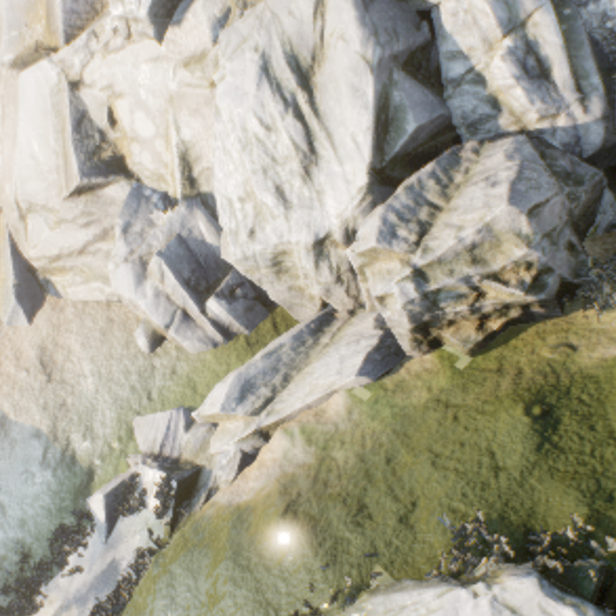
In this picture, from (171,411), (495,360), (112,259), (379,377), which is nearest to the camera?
(495,360)

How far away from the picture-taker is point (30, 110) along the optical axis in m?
20.0

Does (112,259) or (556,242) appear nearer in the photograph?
(556,242)

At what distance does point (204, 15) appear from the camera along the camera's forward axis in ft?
54.0

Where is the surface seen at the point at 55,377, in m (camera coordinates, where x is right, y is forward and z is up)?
(-7.66, 19.28, -2.12)

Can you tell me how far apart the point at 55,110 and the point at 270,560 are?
1474cm

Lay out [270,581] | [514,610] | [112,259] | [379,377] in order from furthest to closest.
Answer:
[112,259] → [379,377] → [270,581] → [514,610]

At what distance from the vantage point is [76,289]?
2038 cm

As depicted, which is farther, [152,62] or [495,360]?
[152,62]

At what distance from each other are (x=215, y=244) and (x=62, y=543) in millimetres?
8403

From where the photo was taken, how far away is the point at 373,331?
13679 mm

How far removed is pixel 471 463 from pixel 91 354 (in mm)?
12218

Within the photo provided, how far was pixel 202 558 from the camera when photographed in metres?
12.4

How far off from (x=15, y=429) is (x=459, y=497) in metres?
14.0

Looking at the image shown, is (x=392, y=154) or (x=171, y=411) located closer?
(x=392, y=154)

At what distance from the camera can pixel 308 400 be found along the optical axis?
13.7m

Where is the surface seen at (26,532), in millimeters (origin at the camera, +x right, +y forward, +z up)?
(-7520, 16662, -6025)

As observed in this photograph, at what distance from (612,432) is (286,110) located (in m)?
8.49

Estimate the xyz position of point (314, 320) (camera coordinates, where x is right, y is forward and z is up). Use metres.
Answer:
(0.04, 14.98, -0.32)

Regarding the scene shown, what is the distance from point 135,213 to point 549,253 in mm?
10906

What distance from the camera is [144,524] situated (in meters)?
14.9

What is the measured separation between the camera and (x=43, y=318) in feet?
68.0

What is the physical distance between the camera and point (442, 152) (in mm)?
14096
